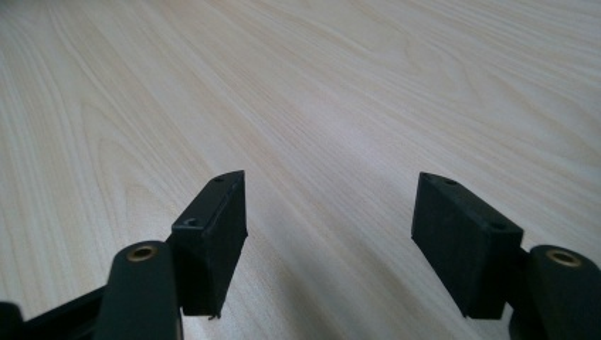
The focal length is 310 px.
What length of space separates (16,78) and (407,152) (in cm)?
27.1

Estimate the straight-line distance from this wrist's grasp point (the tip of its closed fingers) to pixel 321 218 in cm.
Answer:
2.6

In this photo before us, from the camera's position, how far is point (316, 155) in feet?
0.502

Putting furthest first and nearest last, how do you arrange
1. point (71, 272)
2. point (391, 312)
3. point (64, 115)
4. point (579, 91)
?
point (64, 115)
point (579, 91)
point (71, 272)
point (391, 312)

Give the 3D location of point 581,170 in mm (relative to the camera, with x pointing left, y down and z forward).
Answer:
(-123, 0, 133)

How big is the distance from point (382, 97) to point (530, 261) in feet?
0.402

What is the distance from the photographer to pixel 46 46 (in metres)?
0.240

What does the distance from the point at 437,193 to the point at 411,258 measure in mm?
45

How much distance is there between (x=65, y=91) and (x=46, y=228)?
0.106 m

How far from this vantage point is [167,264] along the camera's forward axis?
60 mm

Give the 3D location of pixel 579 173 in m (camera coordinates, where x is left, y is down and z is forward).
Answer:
(-0.121, 0.002, 0.133)

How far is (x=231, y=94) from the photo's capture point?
18.5 cm

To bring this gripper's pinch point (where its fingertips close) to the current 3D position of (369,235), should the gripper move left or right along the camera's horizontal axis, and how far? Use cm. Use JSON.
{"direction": "right", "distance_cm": 2.0}

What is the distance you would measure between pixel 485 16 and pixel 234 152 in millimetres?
185

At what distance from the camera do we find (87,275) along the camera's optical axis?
0.430 ft

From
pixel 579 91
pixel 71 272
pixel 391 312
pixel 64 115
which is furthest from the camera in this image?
pixel 64 115

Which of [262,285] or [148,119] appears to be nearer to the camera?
[262,285]

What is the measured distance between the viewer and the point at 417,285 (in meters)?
0.115

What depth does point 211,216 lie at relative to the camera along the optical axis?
0.072 m

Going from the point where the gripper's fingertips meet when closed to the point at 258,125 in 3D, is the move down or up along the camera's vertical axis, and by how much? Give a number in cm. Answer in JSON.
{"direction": "up", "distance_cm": 3.1}

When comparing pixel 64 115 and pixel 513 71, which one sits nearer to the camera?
pixel 513 71

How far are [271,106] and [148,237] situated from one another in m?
0.092

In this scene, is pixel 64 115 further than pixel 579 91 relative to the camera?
Yes

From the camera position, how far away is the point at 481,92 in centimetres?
16.4

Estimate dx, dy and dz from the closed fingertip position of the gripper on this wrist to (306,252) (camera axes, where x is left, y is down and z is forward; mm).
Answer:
(6, 27, 14)

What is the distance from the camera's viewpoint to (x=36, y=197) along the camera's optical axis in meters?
0.157

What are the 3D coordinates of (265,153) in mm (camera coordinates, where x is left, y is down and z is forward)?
(17, -8, 157)
